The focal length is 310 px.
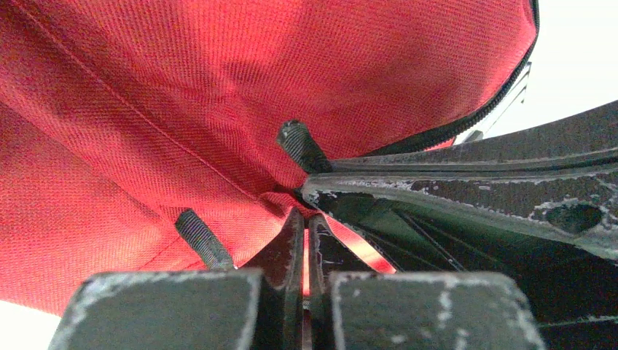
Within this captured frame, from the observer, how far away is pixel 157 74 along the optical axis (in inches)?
4.05

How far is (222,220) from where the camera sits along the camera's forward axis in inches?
5.91

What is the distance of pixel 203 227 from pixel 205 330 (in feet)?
0.385

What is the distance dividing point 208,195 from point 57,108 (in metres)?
0.061

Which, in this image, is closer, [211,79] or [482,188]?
[482,188]

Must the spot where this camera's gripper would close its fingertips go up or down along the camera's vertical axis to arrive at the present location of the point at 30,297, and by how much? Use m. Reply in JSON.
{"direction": "down", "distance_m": 0.032}

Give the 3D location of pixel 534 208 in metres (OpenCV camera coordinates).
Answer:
(0.055, 0.008, 0.077)

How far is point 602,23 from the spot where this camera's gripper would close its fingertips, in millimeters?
612

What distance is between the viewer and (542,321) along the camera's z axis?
0.290 ft

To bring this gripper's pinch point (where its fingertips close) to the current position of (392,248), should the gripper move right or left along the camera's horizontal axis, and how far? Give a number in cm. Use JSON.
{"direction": "right", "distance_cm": 3.3}

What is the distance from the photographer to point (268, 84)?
118mm

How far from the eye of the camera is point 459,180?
92 mm

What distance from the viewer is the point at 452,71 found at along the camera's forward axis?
12.5 cm

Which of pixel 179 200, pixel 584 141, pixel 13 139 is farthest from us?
pixel 179 200

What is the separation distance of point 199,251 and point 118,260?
0.035 meters

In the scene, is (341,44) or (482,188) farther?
(341,44)

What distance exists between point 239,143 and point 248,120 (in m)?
0.012

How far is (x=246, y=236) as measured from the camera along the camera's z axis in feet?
0.537

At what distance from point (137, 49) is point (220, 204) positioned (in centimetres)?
7.2

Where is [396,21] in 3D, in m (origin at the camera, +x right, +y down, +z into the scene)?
(0.030, -0.055, 0.110)

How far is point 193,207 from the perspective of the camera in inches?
5.41

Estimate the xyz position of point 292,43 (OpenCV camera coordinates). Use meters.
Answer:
(-0.006, -0.046, 0.107)

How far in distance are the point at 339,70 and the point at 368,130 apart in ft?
0.104

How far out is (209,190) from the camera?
139 millimetres

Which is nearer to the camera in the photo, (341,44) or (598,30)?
(341,44)

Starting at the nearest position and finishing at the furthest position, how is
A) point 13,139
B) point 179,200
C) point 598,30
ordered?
point 13,139 < point 179,200 < point 598,30

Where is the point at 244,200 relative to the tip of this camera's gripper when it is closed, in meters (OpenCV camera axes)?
(-0.030, -0.006, 0.001)
